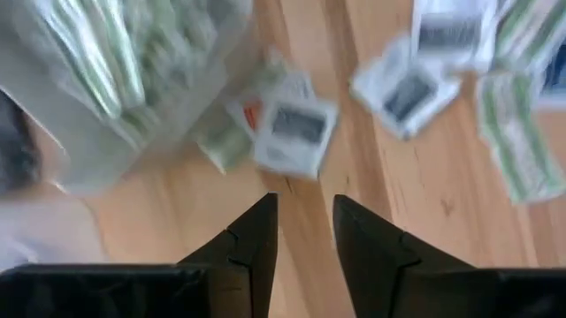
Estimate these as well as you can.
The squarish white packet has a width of 1.9 inches.
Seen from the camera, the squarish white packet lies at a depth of 7.9 inches.
